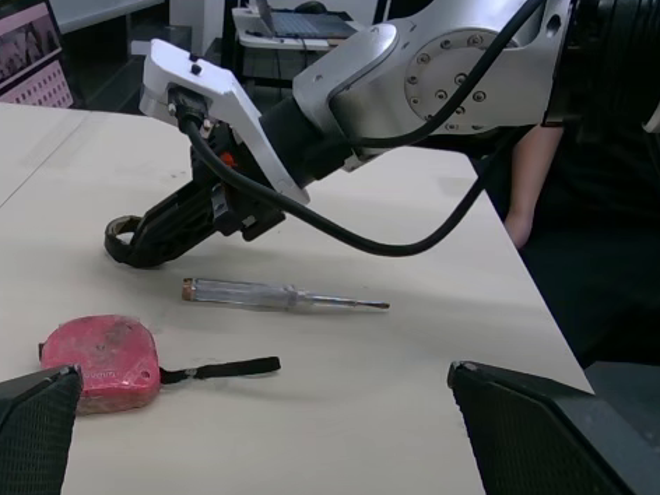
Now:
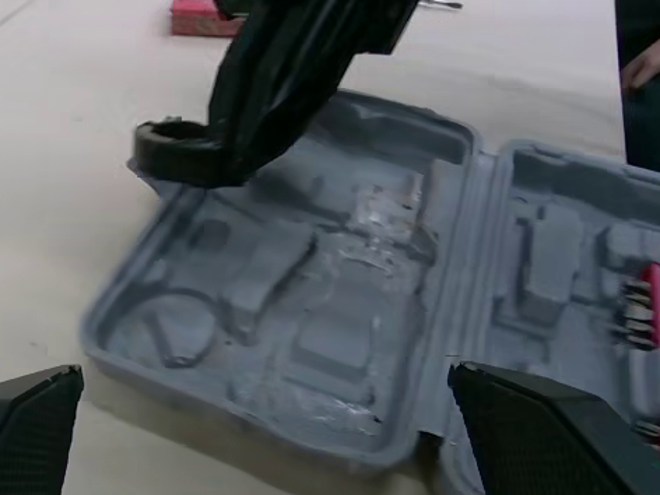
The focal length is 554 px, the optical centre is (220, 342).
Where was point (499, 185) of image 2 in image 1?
out of view
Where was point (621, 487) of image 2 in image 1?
on the gripper
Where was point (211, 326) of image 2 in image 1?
out of view
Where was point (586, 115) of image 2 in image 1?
hidden
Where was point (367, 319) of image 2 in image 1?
out of view
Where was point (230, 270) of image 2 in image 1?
out of view
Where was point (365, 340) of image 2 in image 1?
out of view
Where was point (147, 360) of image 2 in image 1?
out of view
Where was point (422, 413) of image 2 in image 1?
out of view
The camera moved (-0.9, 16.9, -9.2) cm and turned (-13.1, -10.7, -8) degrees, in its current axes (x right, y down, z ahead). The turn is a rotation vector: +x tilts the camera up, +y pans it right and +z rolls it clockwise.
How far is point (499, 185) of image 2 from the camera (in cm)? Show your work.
Same point in image 1: out of view, so can't triangulate
Depth by eye ≈ 25.4 cm
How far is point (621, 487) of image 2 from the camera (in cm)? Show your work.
Same point in image 1: it moves with the camera, so can't triangulate
Depth by eye ≈ 6.0 cm
